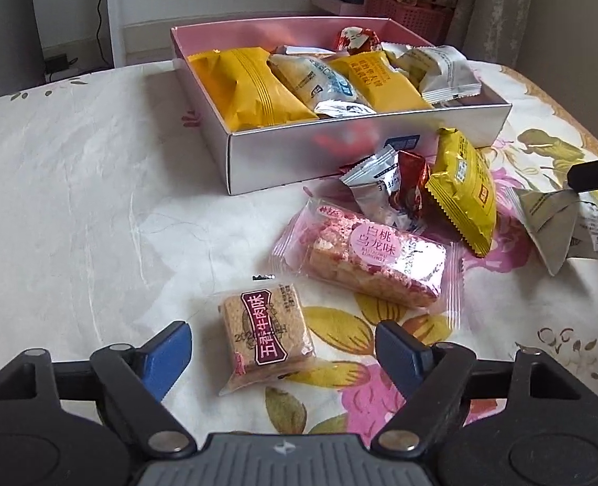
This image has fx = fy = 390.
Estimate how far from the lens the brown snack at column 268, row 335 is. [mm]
158 millimetres from the camera.
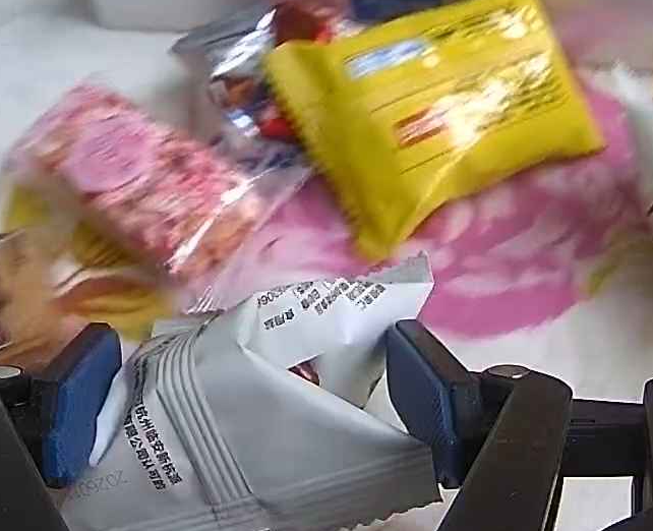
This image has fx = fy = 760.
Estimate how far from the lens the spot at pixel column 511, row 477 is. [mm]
76 millimetres from the camera.
